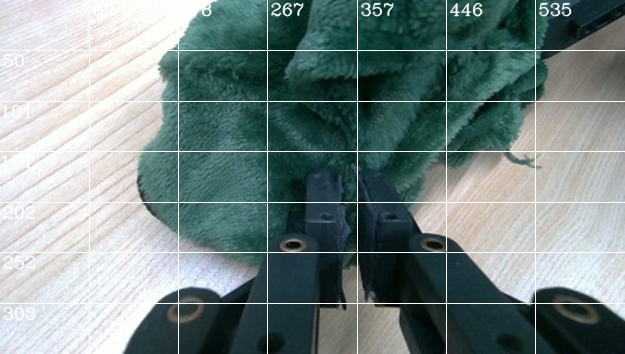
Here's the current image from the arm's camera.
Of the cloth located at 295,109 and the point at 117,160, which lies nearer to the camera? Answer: the cloth located at 295,109
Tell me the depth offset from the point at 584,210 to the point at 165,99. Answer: -2.2 inches
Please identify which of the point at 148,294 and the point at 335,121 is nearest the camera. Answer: the point at 335,121
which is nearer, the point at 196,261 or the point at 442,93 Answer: the point at 442,93
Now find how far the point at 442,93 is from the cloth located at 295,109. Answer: 1.7 inches
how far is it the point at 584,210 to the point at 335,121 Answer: 5.2 inches
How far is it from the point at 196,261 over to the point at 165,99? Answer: 2.5 inches
